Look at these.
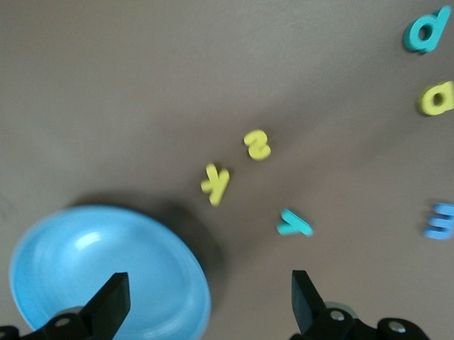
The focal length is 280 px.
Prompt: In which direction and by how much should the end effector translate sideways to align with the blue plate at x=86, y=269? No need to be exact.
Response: 139 millimetres left

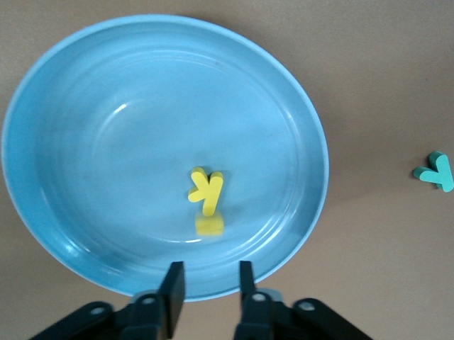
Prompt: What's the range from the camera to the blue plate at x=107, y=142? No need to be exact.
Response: 174 millimetres

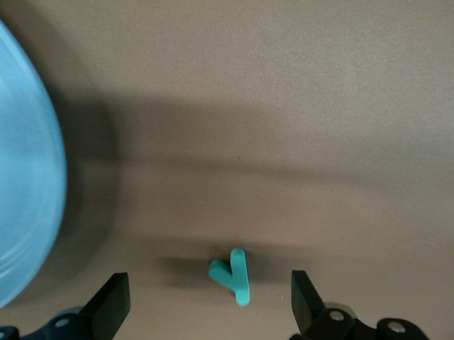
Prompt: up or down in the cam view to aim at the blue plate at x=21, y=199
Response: up

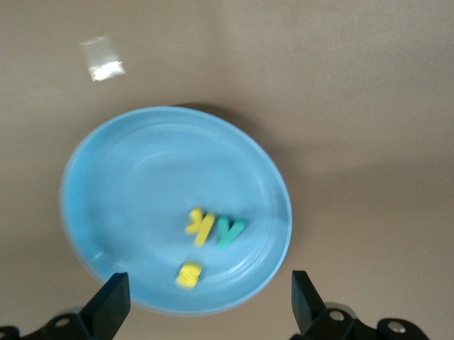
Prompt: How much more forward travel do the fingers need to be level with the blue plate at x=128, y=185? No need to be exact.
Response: 84 millimetres

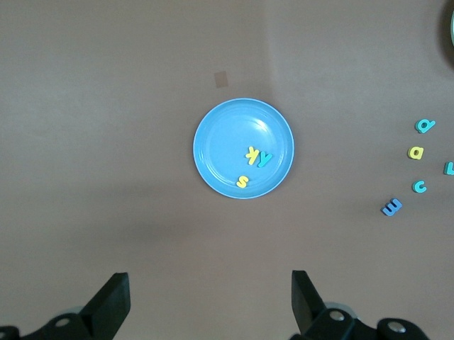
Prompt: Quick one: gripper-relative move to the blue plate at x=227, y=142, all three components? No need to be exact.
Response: 6 millimetres right / 90 millimetres up / 400 millimetres forward

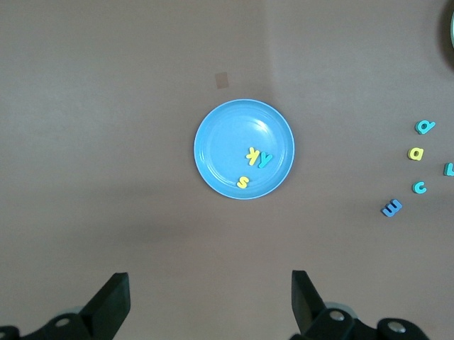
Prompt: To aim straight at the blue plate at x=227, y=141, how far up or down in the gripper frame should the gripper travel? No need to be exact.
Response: 92 millimetres up

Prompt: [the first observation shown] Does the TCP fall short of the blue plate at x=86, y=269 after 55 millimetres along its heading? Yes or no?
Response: yes

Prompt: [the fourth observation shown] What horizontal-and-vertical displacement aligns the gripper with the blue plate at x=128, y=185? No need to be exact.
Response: 80 millimetres left / 44 millimetres up

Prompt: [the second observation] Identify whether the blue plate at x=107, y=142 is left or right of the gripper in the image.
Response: left

